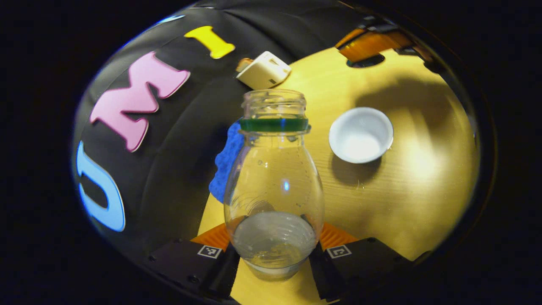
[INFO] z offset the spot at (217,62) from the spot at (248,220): 347 millimeters
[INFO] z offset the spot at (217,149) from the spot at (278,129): 416 millimeters
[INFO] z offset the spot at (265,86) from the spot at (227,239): 448 millimeters
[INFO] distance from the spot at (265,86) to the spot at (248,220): 596 millimeters
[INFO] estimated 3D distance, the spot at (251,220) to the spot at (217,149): 463 millimeters
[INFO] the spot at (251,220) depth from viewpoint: 67 millimeters
